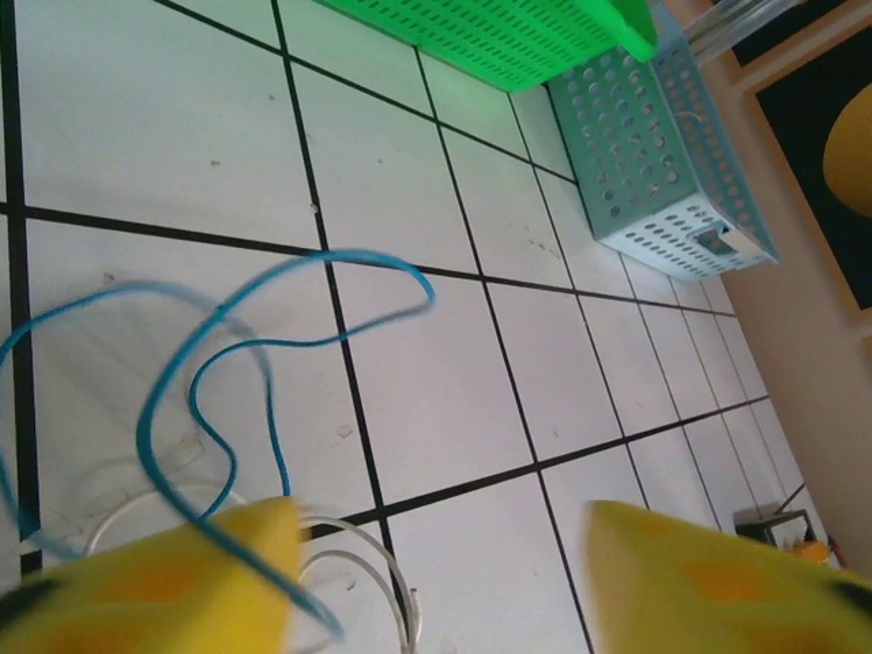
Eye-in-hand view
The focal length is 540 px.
Q1. Do you know how far the fingertips are from the green basket located at (515, 44)?
A1. approx. 31cm

Q2. distance from camera to the light blue basket located at (668, 196)?
A2. approx. 37cm

Q3. From the wrist camera, does the light blue basket located at (668, 196) show up left or right of the gripper?
A3. right

